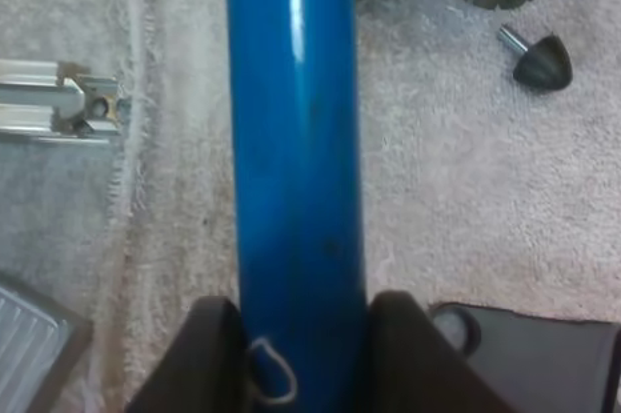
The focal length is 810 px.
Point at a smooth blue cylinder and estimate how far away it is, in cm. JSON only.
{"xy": [292, 16], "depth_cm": 9.2}
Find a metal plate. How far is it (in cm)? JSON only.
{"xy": [1, 352], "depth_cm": 24.8}
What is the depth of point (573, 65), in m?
0.29
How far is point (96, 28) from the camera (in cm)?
30.0
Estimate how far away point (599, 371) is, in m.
0.25
